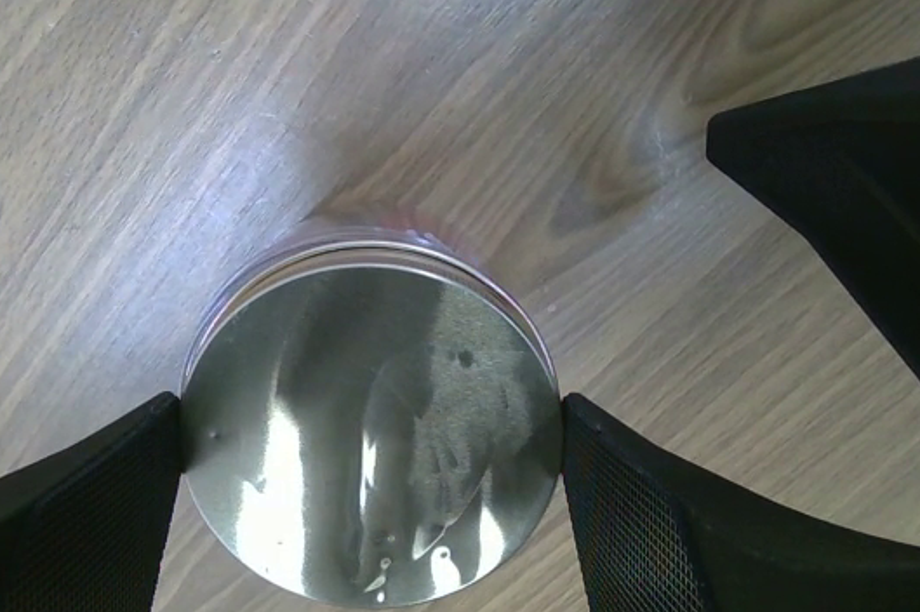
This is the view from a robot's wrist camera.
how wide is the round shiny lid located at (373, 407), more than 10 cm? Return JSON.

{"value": false}

